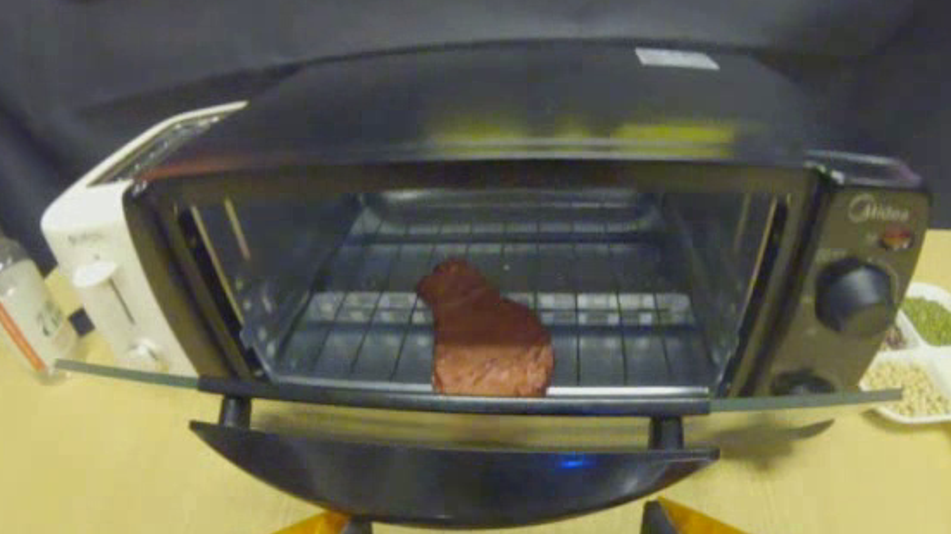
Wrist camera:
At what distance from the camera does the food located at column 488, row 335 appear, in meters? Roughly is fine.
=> 0.29 meters
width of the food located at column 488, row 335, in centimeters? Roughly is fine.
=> 6 centimeters
